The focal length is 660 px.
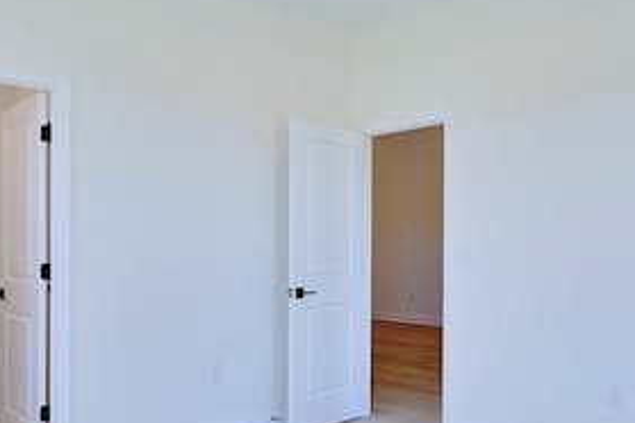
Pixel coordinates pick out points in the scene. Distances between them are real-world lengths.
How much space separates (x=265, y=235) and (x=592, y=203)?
2.11 metres

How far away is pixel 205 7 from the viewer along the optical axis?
168 inches

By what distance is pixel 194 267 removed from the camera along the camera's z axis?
4130mm

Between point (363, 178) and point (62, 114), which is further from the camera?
point (363, 178)

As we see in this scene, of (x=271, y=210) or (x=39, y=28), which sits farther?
(x=271, y=210)

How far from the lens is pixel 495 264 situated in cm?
406

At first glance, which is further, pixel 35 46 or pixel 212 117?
pixel 212 117

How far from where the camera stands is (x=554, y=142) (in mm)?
3809

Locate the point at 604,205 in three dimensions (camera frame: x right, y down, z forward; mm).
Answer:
(1579, -24, 3564)

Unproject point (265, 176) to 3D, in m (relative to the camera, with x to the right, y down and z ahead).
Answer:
(-0.35, -0.23, 4.54)

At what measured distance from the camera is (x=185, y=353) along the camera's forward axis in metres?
4.06

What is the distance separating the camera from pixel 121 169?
3852mm

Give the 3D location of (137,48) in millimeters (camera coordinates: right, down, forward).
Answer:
(-1044, -939, 3965)

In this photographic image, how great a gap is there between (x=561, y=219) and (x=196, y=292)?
2.24 m

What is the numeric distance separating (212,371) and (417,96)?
91.3 inches

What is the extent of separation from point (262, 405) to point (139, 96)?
2.15m

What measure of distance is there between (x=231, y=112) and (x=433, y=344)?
4.89 meters

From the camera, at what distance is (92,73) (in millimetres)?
3777

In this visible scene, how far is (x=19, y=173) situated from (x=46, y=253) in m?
0.64

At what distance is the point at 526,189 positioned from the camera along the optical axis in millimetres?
3922

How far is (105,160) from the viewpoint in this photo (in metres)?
3.80
